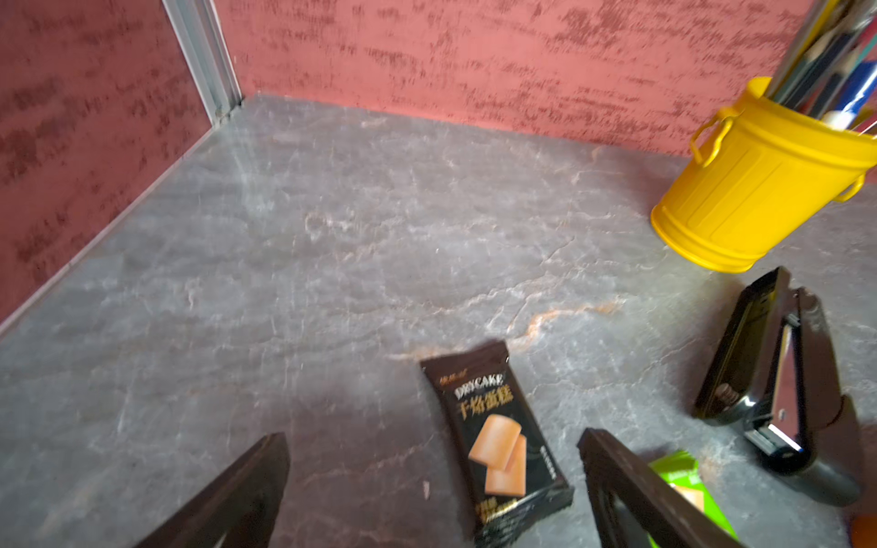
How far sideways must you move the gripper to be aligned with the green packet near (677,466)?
Roughly 12.0 cm to the right.

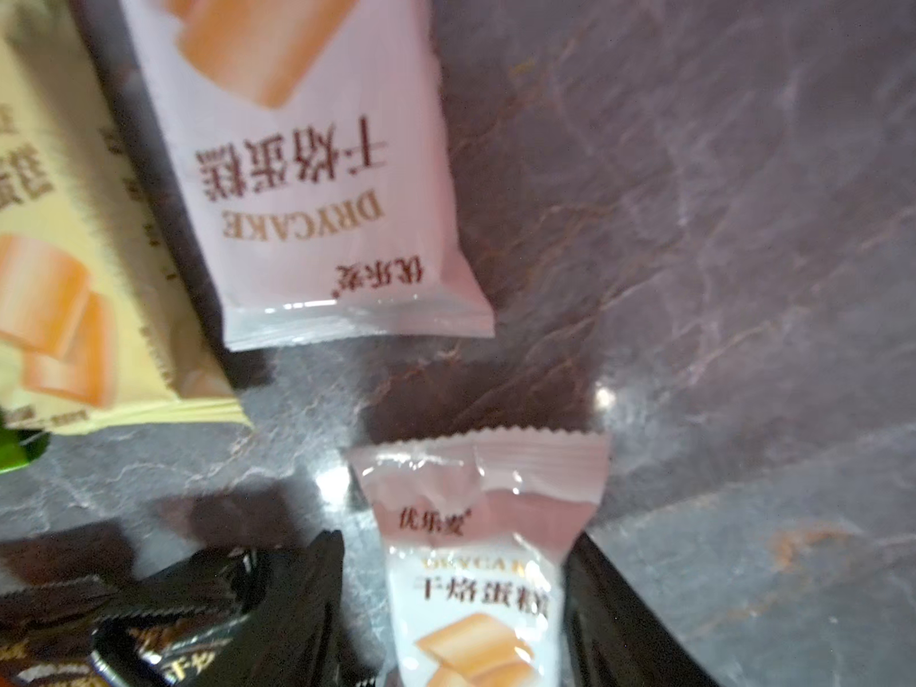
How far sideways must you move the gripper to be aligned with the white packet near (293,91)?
Roughly 2.3 cm to the left.

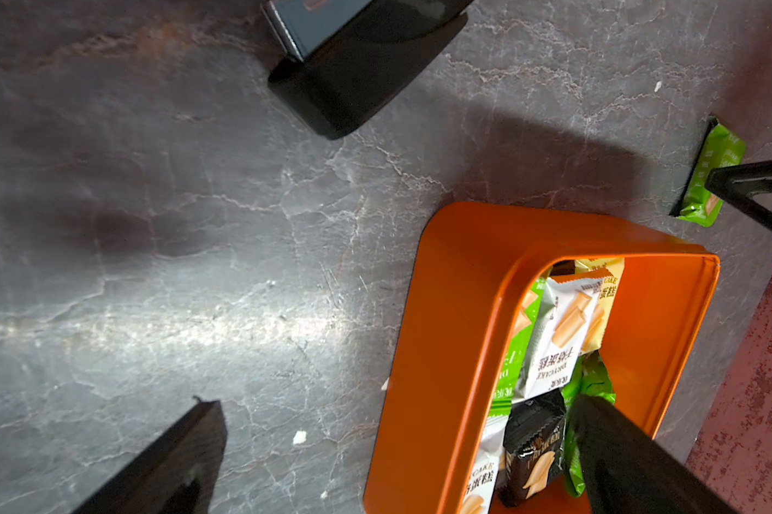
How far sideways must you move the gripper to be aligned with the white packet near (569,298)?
Roughly 8.8 cm to the right.

